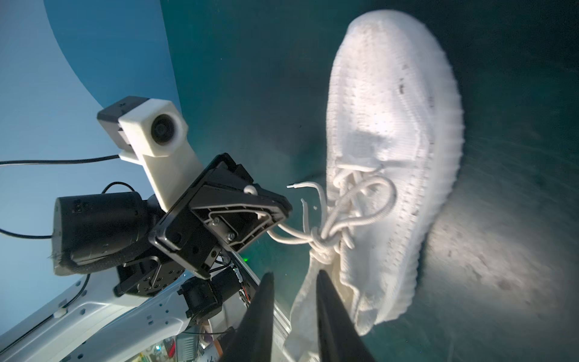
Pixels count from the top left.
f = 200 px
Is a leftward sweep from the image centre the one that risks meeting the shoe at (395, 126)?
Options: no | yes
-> no
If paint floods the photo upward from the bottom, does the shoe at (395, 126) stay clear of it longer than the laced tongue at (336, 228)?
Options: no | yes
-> yes
